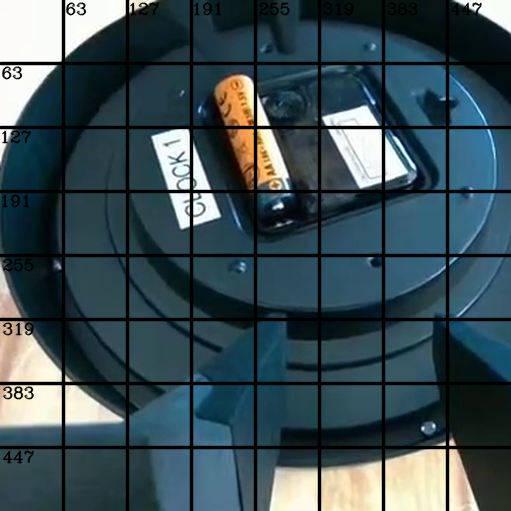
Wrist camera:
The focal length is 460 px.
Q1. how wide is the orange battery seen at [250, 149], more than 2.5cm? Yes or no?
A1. no

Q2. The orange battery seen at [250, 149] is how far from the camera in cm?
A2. roughly 15cm

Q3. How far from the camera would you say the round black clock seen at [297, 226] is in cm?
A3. roughly 14cm

